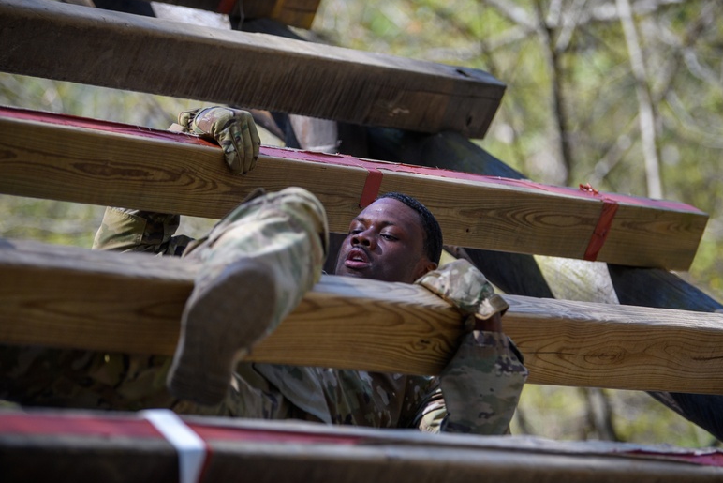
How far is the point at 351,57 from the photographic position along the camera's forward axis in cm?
631

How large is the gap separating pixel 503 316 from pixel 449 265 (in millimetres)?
157

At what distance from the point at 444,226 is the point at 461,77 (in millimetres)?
1063

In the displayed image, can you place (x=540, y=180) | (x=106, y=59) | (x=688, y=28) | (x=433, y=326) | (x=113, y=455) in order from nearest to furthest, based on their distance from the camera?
1. (x=113, y=455)
2. (x=433, y=326)
3. (x=106, y=59)
4. (x=688, y=28)
5. (x=540, y=180)

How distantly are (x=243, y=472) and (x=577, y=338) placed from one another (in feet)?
5.17

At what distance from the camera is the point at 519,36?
16485 millimetres

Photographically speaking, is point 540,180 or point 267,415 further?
point 540,180

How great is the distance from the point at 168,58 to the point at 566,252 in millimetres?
1273

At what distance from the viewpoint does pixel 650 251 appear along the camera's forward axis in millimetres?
6141

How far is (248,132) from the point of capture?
4945 millimetres

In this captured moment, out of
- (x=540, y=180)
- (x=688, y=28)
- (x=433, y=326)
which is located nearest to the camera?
(x=433, y=326)

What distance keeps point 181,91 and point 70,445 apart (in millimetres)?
3365

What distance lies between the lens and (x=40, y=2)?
5547 mm

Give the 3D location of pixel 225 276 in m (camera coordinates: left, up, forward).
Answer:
(0.21, -0.05, 3.22)

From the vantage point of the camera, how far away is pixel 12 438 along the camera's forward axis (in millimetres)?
2603

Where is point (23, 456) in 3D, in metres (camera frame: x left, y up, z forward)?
(0.43, -0.27, 2.60)

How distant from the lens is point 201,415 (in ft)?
14.3

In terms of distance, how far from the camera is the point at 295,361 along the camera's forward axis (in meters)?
3.71

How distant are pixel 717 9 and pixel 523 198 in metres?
9.84

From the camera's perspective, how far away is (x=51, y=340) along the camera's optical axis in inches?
130

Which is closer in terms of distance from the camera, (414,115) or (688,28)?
(414,115)

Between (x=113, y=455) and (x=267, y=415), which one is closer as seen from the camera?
(x=113, y=455)

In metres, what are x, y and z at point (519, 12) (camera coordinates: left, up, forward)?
(-1.21, 1.75, 15.66)
